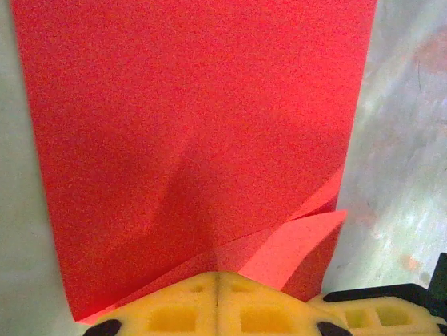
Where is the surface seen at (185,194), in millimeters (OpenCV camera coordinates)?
(-9, 7, 78)

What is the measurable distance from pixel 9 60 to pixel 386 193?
0.18 metres

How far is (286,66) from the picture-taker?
91mm

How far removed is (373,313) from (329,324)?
6.4 cm

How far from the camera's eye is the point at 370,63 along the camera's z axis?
5.01 inches

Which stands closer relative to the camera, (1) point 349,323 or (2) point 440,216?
(1) point 349,323

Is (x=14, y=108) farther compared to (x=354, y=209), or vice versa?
(x=354, y=209)

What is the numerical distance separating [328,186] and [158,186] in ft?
0.26

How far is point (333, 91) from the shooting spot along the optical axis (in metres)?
0.11

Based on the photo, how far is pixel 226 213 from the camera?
0.09 m

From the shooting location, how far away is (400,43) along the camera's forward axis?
0.464 ft

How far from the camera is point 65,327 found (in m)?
0.07

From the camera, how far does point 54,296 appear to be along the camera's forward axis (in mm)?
62

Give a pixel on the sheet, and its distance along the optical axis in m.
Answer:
(198, 122), 0.075 m

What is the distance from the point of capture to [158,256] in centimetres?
7.6

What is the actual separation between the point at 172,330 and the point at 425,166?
8.17 inches

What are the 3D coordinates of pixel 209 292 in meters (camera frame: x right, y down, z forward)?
(-0.003, 0.030, 0.077)
